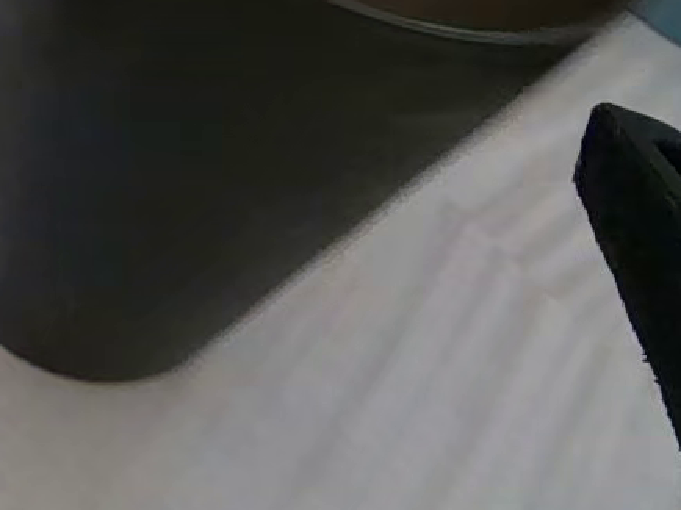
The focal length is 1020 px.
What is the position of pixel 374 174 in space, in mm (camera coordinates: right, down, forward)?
(4, -10, 126)

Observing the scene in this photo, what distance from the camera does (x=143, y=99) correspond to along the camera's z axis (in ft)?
0.367

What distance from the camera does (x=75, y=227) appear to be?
14.0 cm

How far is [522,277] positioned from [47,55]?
156mm

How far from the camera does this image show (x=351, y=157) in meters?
0.121

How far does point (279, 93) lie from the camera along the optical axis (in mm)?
107

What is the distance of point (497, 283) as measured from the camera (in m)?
0.244

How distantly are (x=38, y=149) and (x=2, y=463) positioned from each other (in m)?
0.068

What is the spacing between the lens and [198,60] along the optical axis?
0.104 meters

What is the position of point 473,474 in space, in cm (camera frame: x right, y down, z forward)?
(2.5, 4.3, 21.7)

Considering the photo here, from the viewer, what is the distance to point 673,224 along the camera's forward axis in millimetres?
112

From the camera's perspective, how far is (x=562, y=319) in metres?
0.248

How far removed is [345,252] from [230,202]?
0.330 ft

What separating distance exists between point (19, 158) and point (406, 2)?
64mm

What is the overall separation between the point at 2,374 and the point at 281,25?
10.7 cm

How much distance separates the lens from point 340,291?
223mm

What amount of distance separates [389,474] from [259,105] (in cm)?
11.6

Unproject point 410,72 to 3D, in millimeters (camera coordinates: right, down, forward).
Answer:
(7, -18, 104)
